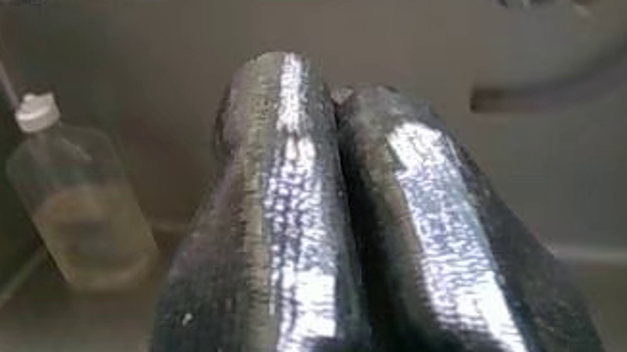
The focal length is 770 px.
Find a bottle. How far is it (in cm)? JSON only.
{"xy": [66, 176], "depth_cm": 56.6}
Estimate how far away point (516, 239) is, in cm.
6.6
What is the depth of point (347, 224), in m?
0.07
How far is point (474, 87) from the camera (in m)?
0.46
